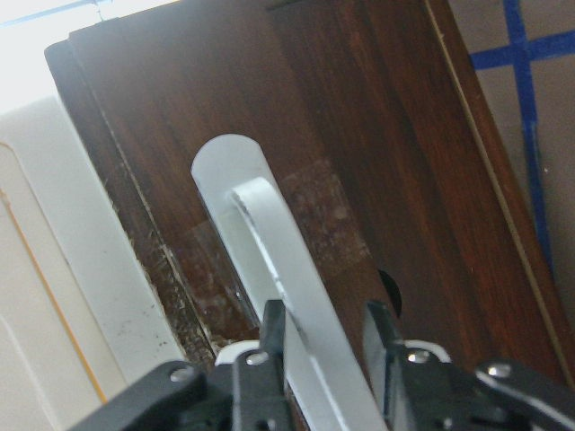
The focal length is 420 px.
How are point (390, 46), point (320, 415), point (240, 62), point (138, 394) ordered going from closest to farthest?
point (138, 394)
point (320, 415)
point (240, 62)
point (390, 46)

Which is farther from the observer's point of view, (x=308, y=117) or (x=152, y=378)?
(x=308, y=117)

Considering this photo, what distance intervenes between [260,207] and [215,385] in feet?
0.250

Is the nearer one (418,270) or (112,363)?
(112,363)

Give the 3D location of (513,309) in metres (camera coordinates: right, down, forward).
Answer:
(0.127, 0.055, 0.243)

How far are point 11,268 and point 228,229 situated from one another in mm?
97

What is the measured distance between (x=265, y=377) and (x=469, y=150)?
190mm

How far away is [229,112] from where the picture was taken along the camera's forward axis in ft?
0.643

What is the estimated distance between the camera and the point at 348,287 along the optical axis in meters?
0.210

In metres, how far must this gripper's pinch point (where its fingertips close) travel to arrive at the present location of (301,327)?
0.013

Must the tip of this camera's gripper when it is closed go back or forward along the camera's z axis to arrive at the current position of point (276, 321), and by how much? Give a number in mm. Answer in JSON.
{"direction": "back", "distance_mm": 28}

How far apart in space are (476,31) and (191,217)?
0.586 ft

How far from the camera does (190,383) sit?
0.326ft

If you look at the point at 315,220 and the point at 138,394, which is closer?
the point at 138,394

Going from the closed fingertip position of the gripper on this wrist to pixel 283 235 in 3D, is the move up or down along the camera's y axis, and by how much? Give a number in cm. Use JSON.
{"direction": "up", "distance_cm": 3.0}

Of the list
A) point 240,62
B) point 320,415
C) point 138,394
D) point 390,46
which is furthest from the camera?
point 390,46

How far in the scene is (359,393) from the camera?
0.176m

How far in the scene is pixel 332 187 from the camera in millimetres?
211

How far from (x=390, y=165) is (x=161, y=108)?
0.119 m

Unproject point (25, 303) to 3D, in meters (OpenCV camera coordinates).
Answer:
(-0.119, 0.040, 0.184)

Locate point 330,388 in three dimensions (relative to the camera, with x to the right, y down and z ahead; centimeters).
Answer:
(1.4, 7.1, 17.0)

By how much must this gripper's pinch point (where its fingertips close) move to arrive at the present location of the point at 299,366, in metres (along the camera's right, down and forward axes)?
(-0.009, 0.025, 0.015)

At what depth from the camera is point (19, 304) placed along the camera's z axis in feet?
0.603

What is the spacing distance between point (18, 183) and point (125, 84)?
6.4 centimetres

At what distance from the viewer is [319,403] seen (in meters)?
0.174

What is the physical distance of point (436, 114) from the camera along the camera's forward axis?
232mm

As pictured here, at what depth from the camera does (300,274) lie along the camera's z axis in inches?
6.57
